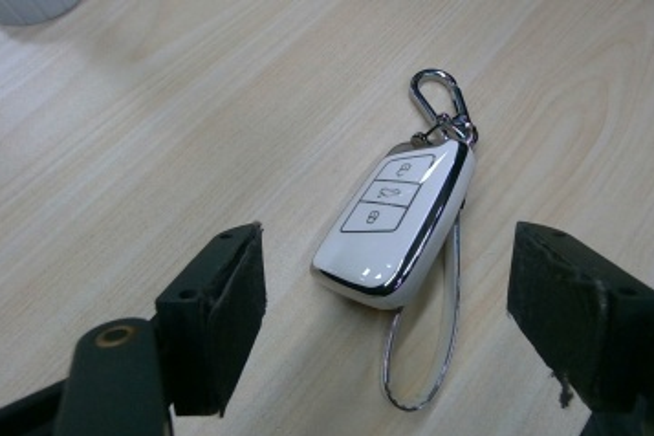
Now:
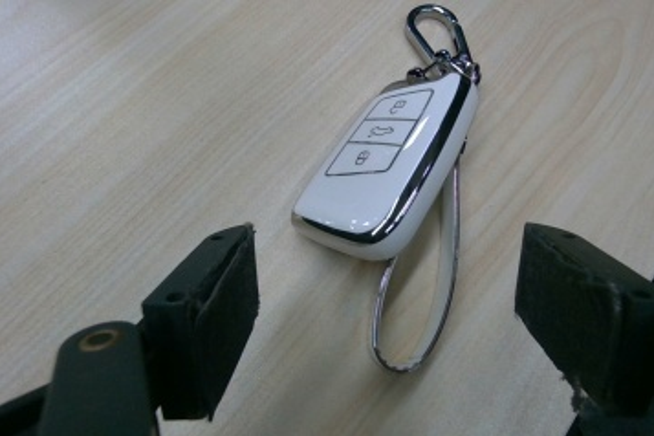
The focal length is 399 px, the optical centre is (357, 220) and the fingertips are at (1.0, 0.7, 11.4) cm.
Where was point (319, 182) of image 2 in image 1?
[335, 237]
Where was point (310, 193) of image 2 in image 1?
[327, 247]
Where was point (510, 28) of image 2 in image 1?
[504, 88]
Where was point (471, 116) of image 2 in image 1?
[469, 177]
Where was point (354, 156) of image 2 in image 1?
[365, 215]
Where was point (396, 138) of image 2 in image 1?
[403, 199]
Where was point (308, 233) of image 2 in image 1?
[325, 282]
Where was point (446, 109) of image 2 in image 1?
[446, 173]
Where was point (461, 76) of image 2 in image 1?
[459, 143]
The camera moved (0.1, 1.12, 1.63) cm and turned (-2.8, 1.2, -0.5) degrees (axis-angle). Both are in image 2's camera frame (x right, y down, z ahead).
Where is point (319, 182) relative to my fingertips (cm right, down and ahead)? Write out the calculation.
Same point in image 1: (335, 237)
Lens distortion: small
With the camera's turn undone = (335, 237) rotated by (2.8, -1.2, 0.5) degrees = (327, 217)
Disparity in y = 217 - 182 = 35 px
Pixels from centre = 217 - 220 = -3 px
Depth = (focal length × move down - pixels from centre × move ahead) / disparity = (399 × 1.12 - (-3) × 1.63) / 35 = (446.88 - (-4.89)) / 35 = 451.77 / 35 = 12.9 cm
Right of the camera = (x - centre x) × depth / focal length = (319 - 357) × 12.9 / 399 = -1.2 cm
Down from the camera = (y - centre y) × depth / focal length = (182 - 220) × 12.9 / 399 = -1.2 cm
From the fingertips = (right, down, depth) - fingertips = (-1.2, -1.2, 12.9) - (1.0, 0.7, 11.4) = (-2.2, -1.9, 1.5) cm
Between the fingers? no
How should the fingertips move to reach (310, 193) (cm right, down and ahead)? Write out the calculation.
Same point in image 1: (327, 247)
Lens distortion: small
With the camera's turn undone = (327, 247) rotated by (2.8, -1.2, 0.5) degrees = (319, 227)
Disparity in y = 227 - 193 = 34 px
Pixels from centre = 227 - 220 = 7 px
Depth = (focal length × move down - pixels from centre × move ahead) / disparity = (399 × 1.12 - 7 × 1.63) / 34 = (446.88 - 11.41) / 34 = 435.47 / 34 = 12.8 cm
Right of the camera = (x - centre x) × depth / focal length = (310 - 357) × 12.8 / 399 = -1.5 cm
Down from the camera = (y - centre y) × depth / focal length = (193 - 220) × 12.8 / 399 = -0.9 cm
From the fingertips = (right, down, depth) - fingertips = (-1.5, -0.9, 12.8) - (1.0, 0.7, 11.4) = (-2.5, -1.6, 1.4) cm
Between the fingers? no
